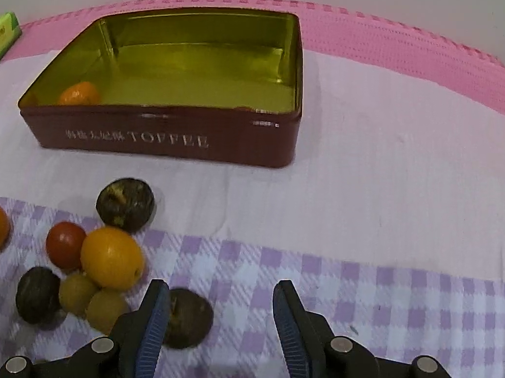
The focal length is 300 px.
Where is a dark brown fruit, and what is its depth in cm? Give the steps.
Position in the image: (126, 205)
Opposite edges: (99, 194), (154, 213)
Span in the image = √((154 − 99)² + (213 − 194)²) = 58 px
Real span ≈ 3.8 cm
Distance from the camera = focal length × real span ÷ span in the image = 300 × 3.8 ÷ 58 = 19.7 cm
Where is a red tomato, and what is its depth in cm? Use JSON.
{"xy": [65, 246], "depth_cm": 16.7}
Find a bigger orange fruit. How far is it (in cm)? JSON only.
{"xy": [111, 257], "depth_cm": 15.7}
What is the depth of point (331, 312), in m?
0.162
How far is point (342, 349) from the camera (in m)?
0.073
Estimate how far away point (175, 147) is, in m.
0.214
